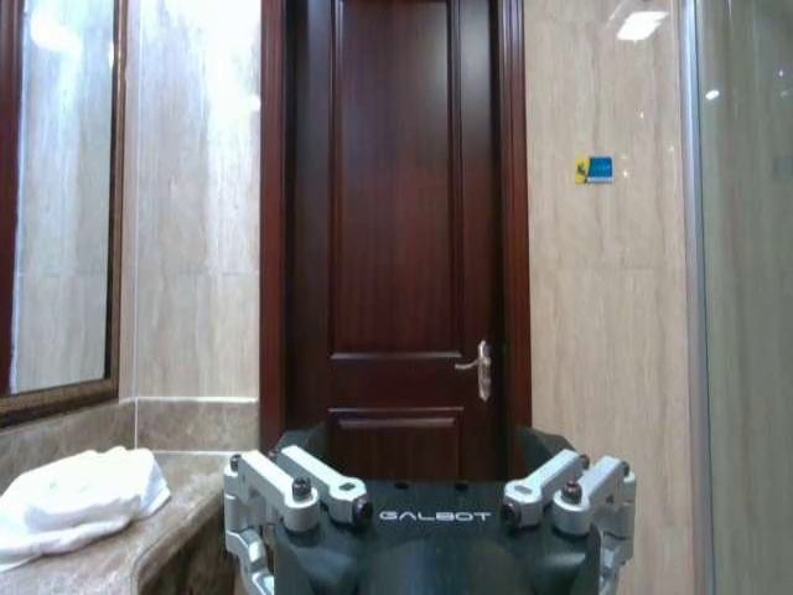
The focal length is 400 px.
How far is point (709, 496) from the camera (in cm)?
119.9
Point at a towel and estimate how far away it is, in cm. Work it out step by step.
Pixel: (78, 503)
Opposite edges: (61, 459), (89, 542)
Apparent span = sqrt((89 - 61)^2 + (542 - 459)^2) = 88 px
Real span: about 16.2 cm
Depth = focal length * real span / apparent span = 400 * 16.2 / 88 = 73.6 cm
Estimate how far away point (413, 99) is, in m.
1.357
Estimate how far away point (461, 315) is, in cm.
132.6
